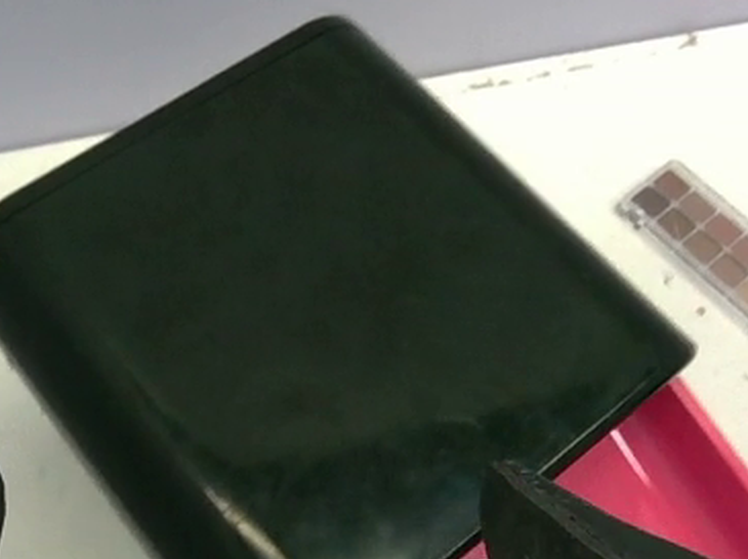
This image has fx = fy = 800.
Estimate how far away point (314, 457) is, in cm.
24.3
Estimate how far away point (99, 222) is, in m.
0.273
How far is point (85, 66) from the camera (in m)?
0.461
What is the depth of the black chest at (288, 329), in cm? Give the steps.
True size ≈ 18.0 cm
Edges: (104, 485), (492, 157)
Apparent size = √((492 - 104)² + (485 - 157)²) = 508 px
Depth = focal length × true size / apparent size = 800 × 18.0 / 508 = 28.3 cm
